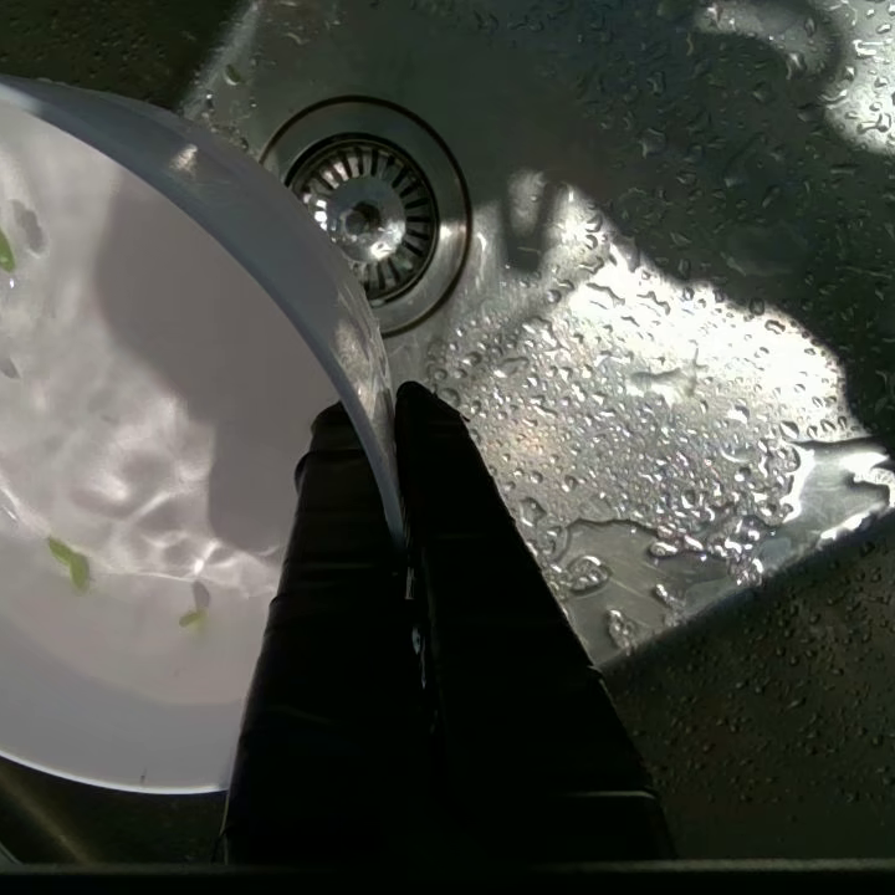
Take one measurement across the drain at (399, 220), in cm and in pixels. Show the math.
True span: about 10.5 cm
Endpoints: (319, 106), (449, 291)
Span in pixels = sqrt((449 - 319)^2 + (291 - 106)^2) = 226 px
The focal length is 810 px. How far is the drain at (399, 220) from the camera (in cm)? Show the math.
Distance from the camera = focal length * true span / span in pixels = 810 * 10.5 / 226 = 37.6 cm
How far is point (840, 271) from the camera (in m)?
0.321
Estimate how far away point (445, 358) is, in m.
0.402
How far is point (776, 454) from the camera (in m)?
0.360
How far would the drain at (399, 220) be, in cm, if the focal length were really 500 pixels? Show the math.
Distance from the camera = focal length * true span / span in pixels = 500 * 10.5 / 226 = 23.2 cm
